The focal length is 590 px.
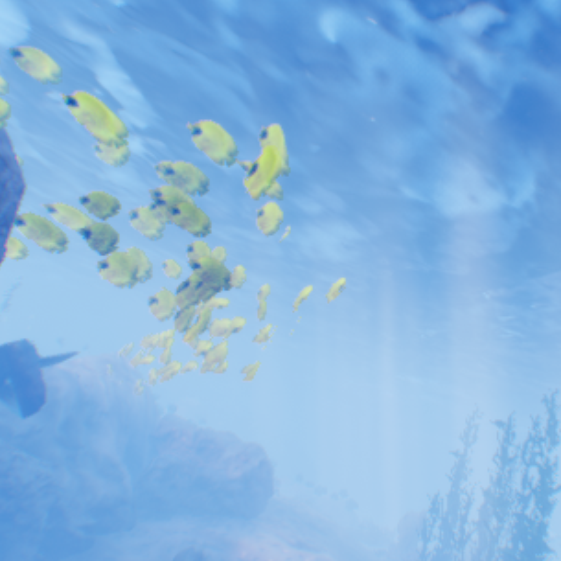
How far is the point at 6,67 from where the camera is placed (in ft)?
73.5

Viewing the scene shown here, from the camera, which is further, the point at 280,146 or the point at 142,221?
the point at 142,221

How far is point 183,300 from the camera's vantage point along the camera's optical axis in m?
9.85

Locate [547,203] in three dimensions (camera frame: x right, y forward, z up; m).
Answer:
(8.16, 16.66, 2.37)

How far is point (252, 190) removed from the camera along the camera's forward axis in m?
5.48

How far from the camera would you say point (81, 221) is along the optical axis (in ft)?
31.9

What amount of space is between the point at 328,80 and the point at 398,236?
30.5 feet

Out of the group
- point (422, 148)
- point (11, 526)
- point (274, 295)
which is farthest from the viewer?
point (274, 295)

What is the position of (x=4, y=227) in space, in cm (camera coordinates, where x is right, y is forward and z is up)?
(-309, 768, 64)

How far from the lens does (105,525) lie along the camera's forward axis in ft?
68.0

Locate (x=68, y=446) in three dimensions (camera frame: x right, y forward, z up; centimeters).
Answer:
(-666, 2156, -543)

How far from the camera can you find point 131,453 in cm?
2659

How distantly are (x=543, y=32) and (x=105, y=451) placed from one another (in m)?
19.3

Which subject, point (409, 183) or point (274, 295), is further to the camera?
point (274, 295)

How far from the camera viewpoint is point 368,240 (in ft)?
81.6

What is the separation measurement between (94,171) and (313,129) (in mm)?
14808

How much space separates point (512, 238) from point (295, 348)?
39.4 m

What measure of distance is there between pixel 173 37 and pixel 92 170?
46.3ft

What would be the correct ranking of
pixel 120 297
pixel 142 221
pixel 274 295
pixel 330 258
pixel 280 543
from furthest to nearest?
1. pixel 120 297
2. pixel 274 295
3. pixel 330 258
4. pixel 280 543
5. pixel 142 221

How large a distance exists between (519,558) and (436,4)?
1554cm

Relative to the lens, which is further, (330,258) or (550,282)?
(330,258)

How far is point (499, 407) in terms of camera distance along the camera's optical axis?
5094cm

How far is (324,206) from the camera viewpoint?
23.4 metres
